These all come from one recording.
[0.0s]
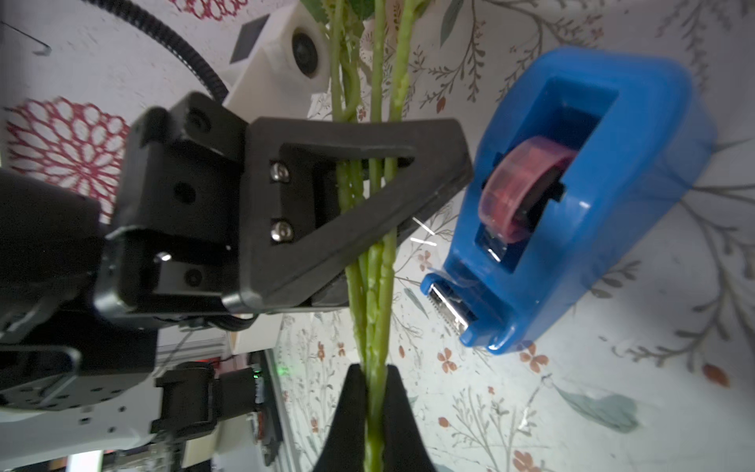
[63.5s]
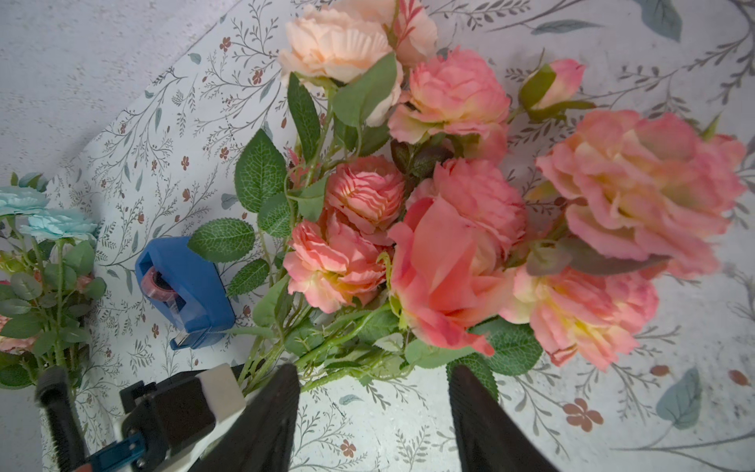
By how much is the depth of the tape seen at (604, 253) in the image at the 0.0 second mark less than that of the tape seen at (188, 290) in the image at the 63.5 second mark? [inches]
6.9 in
